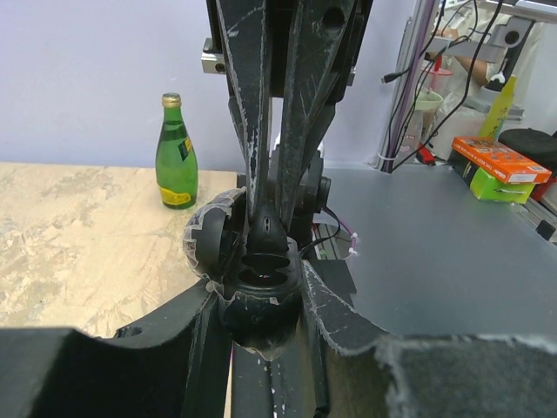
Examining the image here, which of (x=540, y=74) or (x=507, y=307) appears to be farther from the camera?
(x=540, y=74)

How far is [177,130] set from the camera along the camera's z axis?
0.527m

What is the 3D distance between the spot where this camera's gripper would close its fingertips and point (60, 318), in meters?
0.354

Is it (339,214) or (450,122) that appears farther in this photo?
(450,122)

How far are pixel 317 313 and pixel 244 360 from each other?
31.3cm

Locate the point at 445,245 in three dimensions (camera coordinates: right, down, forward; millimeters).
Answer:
(266, 55, 557)

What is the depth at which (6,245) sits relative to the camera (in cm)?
47.1

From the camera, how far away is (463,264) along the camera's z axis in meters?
0.520

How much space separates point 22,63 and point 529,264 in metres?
0.945

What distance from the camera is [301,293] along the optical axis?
105 millimetres

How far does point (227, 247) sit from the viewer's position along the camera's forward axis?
113 millimetres

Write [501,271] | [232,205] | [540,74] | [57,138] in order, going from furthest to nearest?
[540,74] → [57,138] → [501,271] → [232,205]

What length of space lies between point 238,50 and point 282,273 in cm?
7.9

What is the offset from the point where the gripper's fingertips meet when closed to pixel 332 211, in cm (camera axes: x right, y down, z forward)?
(9.2, -2.6, 44.4)

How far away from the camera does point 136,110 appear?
2.227 ft

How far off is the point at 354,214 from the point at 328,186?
7.29 inches

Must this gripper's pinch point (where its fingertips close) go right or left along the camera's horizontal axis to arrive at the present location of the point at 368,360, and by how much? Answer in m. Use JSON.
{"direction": "right", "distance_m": 0.016}

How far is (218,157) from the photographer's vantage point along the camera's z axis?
2.463ft

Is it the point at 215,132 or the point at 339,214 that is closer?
the point at 339,214

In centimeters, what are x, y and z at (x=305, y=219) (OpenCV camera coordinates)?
(3.1, 1.0, 47.7)

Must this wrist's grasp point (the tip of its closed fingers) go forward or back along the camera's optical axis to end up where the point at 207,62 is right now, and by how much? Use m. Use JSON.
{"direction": "forward", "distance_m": 0.028}

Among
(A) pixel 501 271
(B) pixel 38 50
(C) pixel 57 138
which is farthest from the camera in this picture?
(C) pixel 57 138

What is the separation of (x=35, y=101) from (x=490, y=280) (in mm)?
863

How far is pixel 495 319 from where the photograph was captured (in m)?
0.434

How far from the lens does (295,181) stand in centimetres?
13.2

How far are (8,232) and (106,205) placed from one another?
137 mm

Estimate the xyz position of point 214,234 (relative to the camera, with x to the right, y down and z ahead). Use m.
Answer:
(-0.021, 0.007, 0.101)
